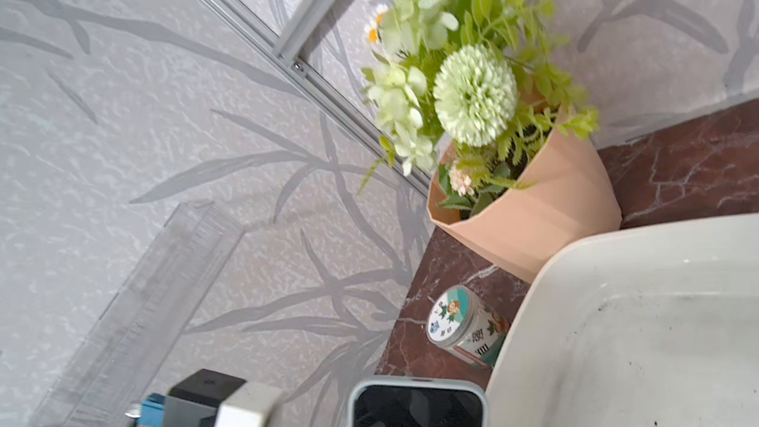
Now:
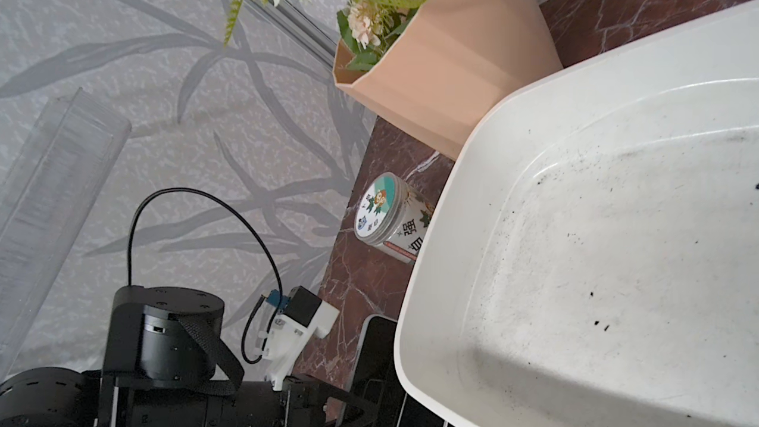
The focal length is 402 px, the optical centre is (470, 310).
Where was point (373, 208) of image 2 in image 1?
[446, 316]
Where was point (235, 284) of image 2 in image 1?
[300, 362]
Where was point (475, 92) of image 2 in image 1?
[548, 235]
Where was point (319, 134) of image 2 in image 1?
[386, 231]
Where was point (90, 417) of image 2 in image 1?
moved
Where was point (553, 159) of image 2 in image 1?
[614, 292]
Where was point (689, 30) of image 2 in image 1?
[746, 221]
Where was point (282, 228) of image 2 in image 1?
[346, 313]
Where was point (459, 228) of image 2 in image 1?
[530, 347]
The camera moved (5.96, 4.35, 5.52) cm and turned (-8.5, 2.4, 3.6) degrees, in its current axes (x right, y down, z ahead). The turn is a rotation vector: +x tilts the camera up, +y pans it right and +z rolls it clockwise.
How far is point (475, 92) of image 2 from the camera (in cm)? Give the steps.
Match in image 1: (548, 235)
Lens distortion: small, but non-square pixels can throw off triangulation
Depth by eye ≈ 37.2 cm
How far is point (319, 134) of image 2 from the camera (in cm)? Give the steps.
Match in image 1: (386, 231)
Lens distortion: small, but non-square pixels can throw off triangulation
Depth by eye ≈ 77.0 cm
